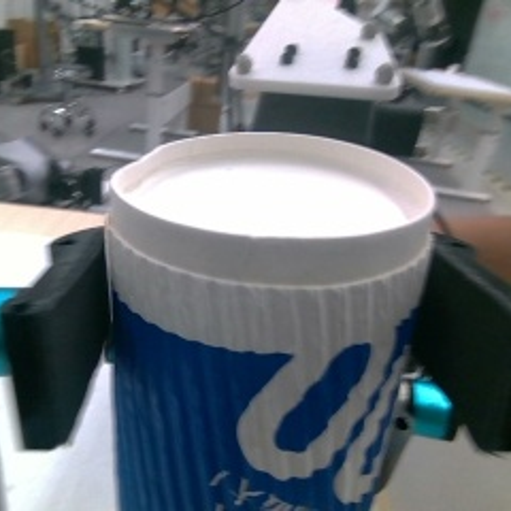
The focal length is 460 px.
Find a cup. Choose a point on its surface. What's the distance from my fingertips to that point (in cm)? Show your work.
Where the fingertips would meet: pixel (252, 285), depth ≈ 11.4 cm
Cup: pixel (262, 350), depth ≈ 7.1 cm
Forward = object depth - fingertip depth = 7.1 - 11.4 = -4.3 cm
Right of the fingertips ≈ -0.2 cm
Down from the fingertips ≈ 0.7 cm
Distance = sqrt(forward^2 + right^2 + down^2) = sqrt((-4.3)^2 + (-0.2)^2 + 0.7^2) = 4.4 cm
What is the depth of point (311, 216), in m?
0.08
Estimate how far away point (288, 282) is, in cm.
6.7
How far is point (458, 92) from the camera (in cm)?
248.5
